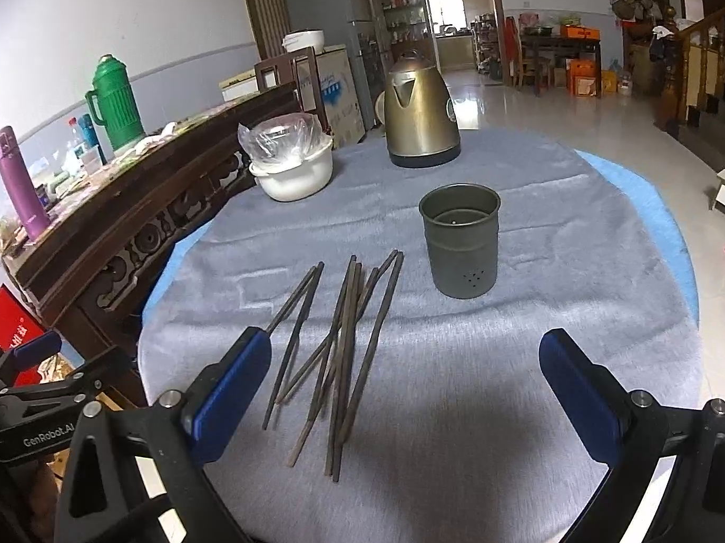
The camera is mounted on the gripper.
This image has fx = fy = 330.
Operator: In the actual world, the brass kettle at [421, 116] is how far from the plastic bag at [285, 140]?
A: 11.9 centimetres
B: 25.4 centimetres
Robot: B
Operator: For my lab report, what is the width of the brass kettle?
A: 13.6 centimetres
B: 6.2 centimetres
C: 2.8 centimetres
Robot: A
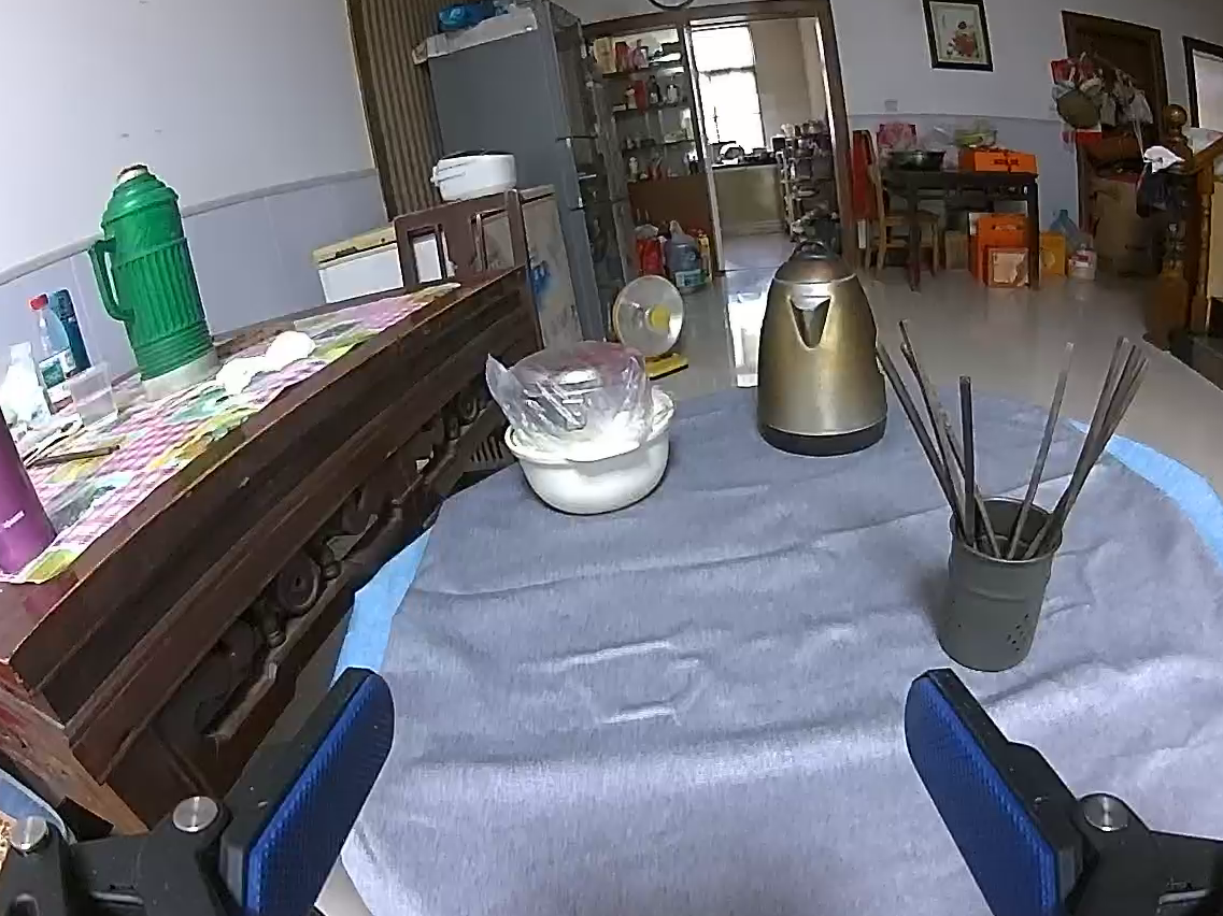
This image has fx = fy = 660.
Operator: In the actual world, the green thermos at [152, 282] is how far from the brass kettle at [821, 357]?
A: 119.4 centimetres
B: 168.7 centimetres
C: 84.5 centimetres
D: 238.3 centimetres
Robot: C
